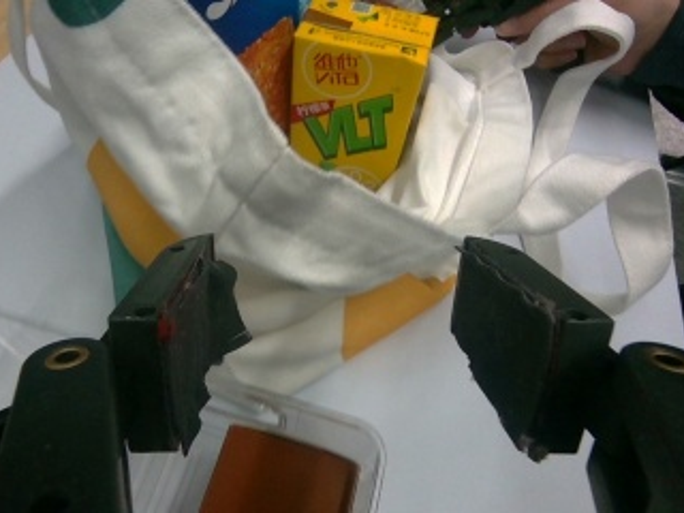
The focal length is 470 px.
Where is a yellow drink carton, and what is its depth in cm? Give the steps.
Location: (362, 41)
Endpoints: (294, 76), (416, 106)
Apparent span = √((416 - 294)² + (106 - 76)²) = 126 px
True span ≈ 6.2 cm
Distance from the camera = focal length · true span / apparent span = 470 · 6.2 / 126 = 23.1 cm
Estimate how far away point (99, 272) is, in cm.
26.7
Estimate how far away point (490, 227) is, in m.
0.189
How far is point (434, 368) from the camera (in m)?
0.242
